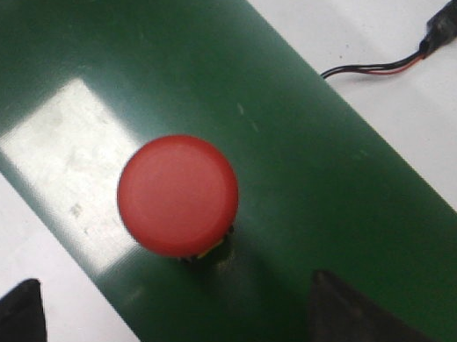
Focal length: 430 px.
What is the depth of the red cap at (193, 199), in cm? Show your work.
True span ~ 2.8 cm
Endpoints: (119, 181), (237, 211)
Apparent span = sqrt((237 - 119)**2 + (211 - 181)**2) = 122 px
Depth = focal length * true span / apparent span = 430 * 2.8 / 122 = 9.9 cm
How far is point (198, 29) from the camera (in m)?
0.22
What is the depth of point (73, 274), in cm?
27.5
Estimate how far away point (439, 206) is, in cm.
20.0
